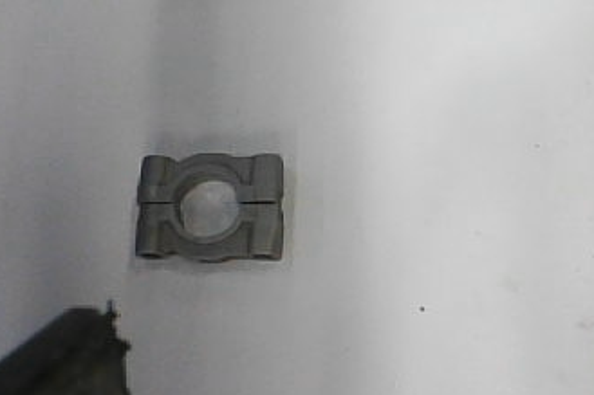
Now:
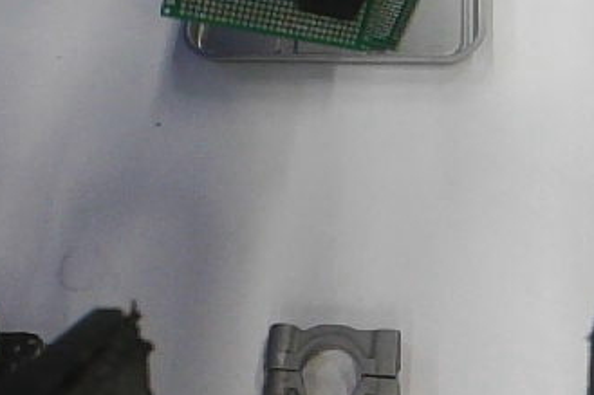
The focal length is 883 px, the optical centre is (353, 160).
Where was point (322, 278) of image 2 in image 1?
[199, 107]
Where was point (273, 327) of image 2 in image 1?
[145, 160]
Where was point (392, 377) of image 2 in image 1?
[272, 203]
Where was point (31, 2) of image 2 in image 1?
out of view
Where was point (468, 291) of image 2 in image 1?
[355, 110]
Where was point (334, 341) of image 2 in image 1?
[212, 171]
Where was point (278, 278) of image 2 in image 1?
[152, 110]
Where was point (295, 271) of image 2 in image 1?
[169, 101]
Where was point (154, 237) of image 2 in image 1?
[15, 73]
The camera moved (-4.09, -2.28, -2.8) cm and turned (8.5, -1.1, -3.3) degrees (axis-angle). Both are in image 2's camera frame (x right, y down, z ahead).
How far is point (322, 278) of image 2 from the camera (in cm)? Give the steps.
In image 1: (199, 107)
Lens distortion: small
Without the rotation = (199, 107) rotated by (-8.5, 1.1, 3.3) degrees = (216, 230)
Shift in x = 216 - 322 = -106 px
Pixels from centre = 216 - 353 = -137 px
Depth = (focal length · move right - pixels from centre · move ahead) / shift = (883 · (-4.09) - (-137) · (-2.8)) / (-106) = (-3611.47 - 383.6) / (-106) = -3995.07 / (-106) = 37.7 cm
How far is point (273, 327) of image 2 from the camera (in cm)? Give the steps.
In image 1: (145, 160)
Lens distortion: small
Without the rotation = (145, 160) rotated by (-8.5, 1.1, 3.3) degrees = (157, 280)
Shift in x = 157 - 273 = -116 px
Pixels from centre = 157 - 353 = -196 px
Depth = (focal length · move right - pixels from centre · move ahead) / shift = (883 · (-4.09) - (-196) · (-2.8)) / (-116) = (-3611.47 - 548.8) / (-116) = -4160.27 / (-116) = 35.9 cm
